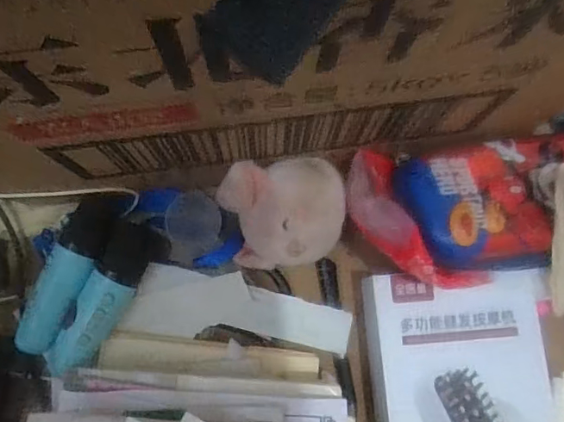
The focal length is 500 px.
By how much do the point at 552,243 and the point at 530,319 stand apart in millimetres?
63

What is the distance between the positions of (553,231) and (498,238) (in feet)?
0.150

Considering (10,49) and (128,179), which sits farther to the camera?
(128,179)

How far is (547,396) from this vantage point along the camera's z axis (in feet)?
1.240

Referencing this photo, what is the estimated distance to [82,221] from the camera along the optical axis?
0.400m

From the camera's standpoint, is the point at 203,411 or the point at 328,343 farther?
the point at 328,343

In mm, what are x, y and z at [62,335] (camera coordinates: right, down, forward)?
(-170, 97, 388)

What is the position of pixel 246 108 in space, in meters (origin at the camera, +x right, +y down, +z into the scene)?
(-0.020, -0.056, 0.274)

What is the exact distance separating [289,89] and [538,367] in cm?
29.2

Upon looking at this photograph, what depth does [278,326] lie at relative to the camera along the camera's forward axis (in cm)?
41.8

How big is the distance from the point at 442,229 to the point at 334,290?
0.376 feet

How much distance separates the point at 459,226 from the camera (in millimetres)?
356

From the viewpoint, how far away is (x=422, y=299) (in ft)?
1.280

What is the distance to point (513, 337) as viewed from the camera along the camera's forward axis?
15.28 inches

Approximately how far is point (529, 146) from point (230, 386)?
29.5cm

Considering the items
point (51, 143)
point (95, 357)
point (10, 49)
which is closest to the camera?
point (10, 49)

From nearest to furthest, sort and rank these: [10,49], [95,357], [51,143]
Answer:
[10,49], [51,143], [95,357]

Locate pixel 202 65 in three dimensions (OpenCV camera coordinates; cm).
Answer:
(-3.5, -6.5, 22.3)

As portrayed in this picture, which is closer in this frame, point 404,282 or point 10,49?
point 10,49

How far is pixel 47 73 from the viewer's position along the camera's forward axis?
205 mm

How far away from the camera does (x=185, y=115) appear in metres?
0.272

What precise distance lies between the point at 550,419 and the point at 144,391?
0.305m

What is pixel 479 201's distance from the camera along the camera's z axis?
0.368m
